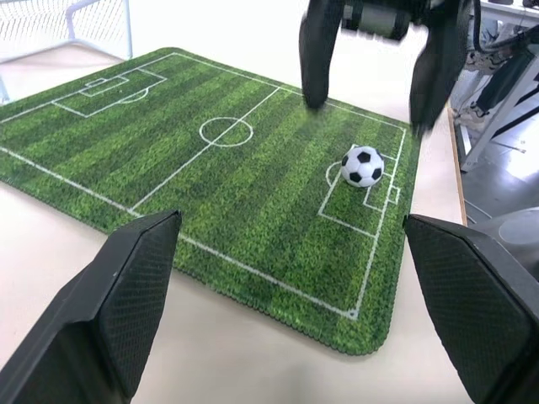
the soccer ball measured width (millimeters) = 22
